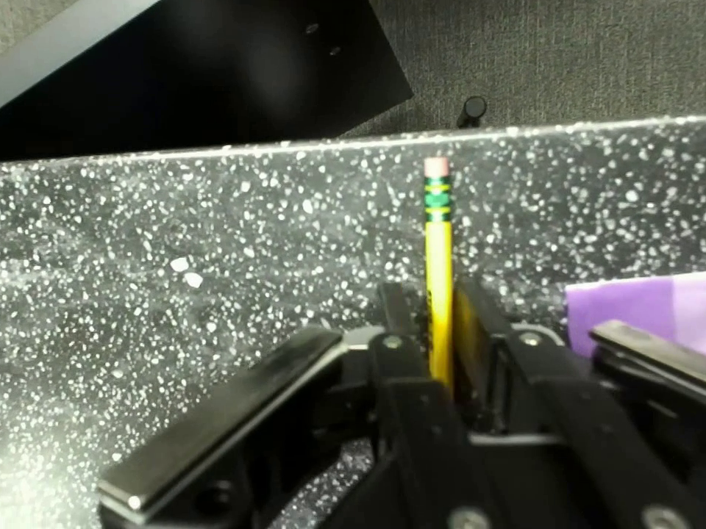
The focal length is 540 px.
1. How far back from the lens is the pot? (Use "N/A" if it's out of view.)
N/A
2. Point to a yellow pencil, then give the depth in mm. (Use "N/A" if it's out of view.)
(439,257), 167 mm
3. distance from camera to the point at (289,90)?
451 mm
